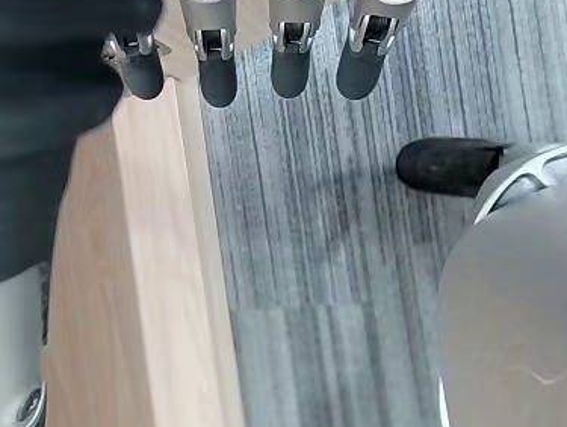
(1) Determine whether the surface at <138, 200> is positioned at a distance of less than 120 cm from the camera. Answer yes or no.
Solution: yes
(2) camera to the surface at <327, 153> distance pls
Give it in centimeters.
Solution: 65.6
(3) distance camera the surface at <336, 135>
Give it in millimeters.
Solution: 651
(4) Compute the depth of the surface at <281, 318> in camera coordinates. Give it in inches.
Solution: 27.0
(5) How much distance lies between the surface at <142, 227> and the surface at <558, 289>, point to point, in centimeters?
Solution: 59.9
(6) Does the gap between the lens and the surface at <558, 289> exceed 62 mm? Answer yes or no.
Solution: yes
